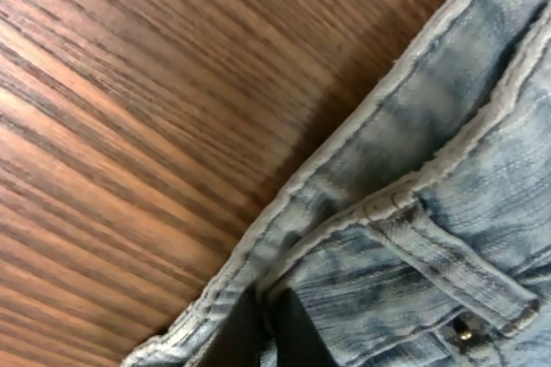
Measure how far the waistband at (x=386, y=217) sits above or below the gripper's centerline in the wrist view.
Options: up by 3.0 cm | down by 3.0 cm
up by 3.0 cm
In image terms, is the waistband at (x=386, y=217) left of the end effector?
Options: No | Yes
No
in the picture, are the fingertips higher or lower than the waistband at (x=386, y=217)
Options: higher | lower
lower
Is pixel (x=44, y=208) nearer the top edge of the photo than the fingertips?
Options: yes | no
yes
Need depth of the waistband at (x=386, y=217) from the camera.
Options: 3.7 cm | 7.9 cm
7.9 cm
